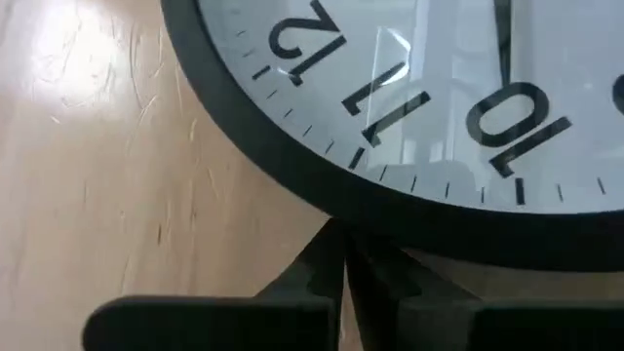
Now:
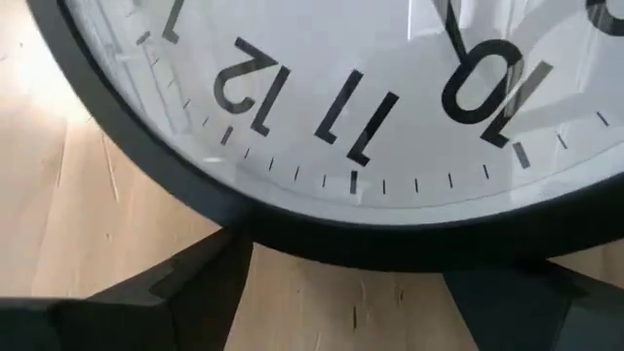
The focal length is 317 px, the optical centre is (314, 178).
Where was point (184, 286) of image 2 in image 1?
on the gripper
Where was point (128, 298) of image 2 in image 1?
on the gripper
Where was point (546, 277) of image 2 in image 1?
on the gripper
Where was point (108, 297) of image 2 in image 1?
on the gripper
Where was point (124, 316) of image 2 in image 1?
on the gripper
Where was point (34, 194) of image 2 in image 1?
out of view
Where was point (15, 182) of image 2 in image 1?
out of view
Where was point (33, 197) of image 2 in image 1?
out of view
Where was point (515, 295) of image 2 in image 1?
on the gripper
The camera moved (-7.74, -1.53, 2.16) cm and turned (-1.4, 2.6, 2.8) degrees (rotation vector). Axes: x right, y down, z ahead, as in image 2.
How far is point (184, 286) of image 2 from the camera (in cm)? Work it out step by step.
In image 1: it moves with the camera, so can't triangulate
Depth ~ 6.3 cm
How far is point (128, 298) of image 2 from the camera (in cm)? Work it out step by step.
In image 1: it moves with the camera, so can't triangulate
Depth ~ 5.6 cm
